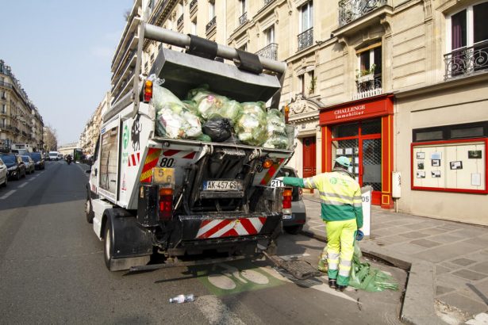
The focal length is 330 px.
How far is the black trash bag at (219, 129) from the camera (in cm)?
386.3
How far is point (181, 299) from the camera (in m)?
3.52
